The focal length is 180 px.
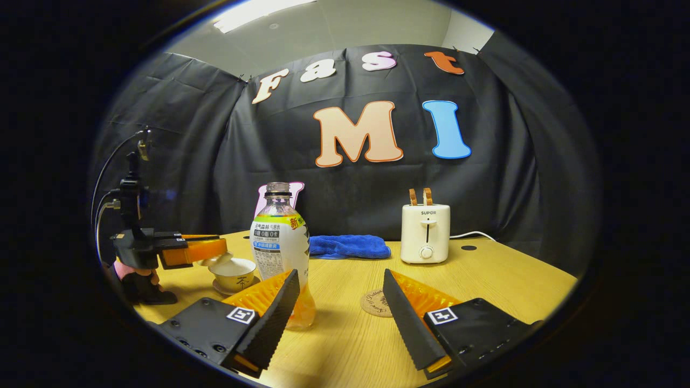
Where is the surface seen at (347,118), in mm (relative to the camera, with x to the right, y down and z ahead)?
(12, -431, 749)

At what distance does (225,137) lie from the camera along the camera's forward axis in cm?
107.2

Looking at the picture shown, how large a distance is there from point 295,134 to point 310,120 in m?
0.118

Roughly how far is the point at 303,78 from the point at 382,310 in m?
1.339

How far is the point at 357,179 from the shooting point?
0.731m

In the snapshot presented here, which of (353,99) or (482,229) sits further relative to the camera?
(353,99)

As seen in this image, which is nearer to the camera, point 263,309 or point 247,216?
point 263,309

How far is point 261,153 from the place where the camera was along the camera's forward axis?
95.3cm

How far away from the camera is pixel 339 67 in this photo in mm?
795

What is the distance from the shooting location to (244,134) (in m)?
1.036

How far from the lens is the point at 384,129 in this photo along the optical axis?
68.3 cm

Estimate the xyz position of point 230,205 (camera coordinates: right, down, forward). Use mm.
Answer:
(-794, 53, 1023)

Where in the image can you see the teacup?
(234,274)

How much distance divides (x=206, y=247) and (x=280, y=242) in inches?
6.64

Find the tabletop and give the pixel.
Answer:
(512, 280)

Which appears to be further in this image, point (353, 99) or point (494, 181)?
point (353, 99)

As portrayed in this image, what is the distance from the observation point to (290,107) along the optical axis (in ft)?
2.927

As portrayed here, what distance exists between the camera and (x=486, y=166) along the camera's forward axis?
19.73 inches

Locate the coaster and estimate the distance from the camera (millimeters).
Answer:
(375, 303), 229 millimeters

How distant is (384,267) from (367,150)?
20.97 inches

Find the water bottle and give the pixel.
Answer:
(280, 243)
